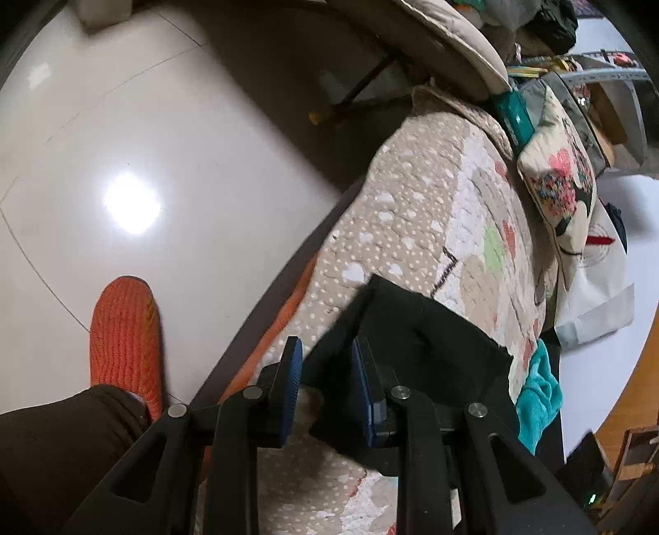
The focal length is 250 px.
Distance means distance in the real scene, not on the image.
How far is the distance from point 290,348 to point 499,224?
0.37m

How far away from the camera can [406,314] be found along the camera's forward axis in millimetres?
157

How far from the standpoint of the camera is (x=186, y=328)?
1.253ft

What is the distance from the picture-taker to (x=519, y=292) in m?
0.40

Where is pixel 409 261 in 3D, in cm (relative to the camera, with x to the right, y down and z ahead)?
(7.0, -1.4, 21.1)

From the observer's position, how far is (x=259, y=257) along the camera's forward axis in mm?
475

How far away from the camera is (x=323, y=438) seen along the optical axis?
0.15 metres

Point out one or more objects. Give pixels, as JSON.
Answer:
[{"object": "floral pillow", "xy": [560, 185]}, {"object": "teal cloth", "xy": [536, 395]}, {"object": "white bag", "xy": [593, 280]}]

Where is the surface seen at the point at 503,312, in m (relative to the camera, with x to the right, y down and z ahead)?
(0.279, 0.057, 0.331)

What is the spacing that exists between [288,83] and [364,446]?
73.5 cm

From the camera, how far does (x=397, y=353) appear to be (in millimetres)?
151

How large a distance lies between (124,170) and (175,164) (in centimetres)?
10.4

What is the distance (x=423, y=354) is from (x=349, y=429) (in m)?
0.07

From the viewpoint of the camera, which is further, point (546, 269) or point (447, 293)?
point (546, 269)

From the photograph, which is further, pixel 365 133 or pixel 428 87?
pixel 365 133

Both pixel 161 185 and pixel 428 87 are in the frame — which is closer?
pixel 428 87

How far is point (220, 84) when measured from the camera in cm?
41.4

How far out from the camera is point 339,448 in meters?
0.15
